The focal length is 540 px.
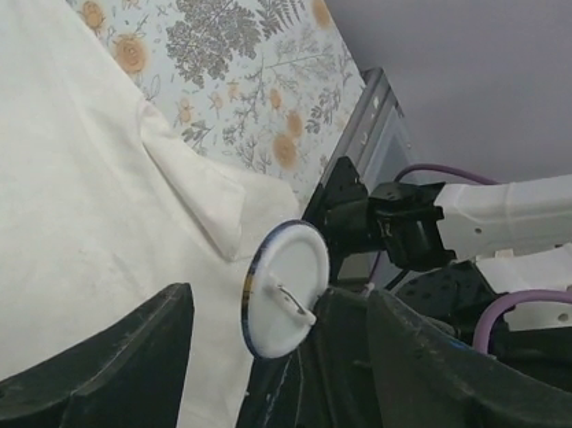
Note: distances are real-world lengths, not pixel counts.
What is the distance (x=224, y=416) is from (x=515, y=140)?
59.9cm

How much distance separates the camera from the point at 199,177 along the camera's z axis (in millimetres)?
444

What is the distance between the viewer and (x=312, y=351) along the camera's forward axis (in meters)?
0.185

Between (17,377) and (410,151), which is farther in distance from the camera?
(410,151)

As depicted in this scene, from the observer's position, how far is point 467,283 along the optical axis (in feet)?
1.174

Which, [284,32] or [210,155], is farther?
[284,32]

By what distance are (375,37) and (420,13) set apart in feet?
0.232

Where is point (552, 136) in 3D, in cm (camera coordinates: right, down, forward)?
(38.3, -11.1, 77.5)

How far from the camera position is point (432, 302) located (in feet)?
1.149

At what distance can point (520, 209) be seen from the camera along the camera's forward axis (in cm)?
46.9

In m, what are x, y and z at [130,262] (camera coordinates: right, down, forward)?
(-0.115, 0.036, 0.397)

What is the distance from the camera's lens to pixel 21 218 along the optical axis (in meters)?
0.336

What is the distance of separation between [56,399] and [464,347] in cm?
6.8

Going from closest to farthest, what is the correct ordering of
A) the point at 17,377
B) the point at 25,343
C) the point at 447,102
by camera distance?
the point at 17,377, the point at 25,343, the point at 447,102

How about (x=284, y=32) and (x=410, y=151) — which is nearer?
(x=284, y=32)

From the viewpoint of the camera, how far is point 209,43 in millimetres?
505

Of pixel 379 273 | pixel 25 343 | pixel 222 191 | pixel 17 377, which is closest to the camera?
pixel 17 377

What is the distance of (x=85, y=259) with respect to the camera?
0.368m

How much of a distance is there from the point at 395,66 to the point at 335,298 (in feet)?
2.174

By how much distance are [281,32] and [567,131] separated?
437mm

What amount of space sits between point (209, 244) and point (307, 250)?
30.9 centimetres

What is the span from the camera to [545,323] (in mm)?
331

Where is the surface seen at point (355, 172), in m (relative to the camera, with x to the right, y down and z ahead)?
(0.089, -0.053, 0.687)
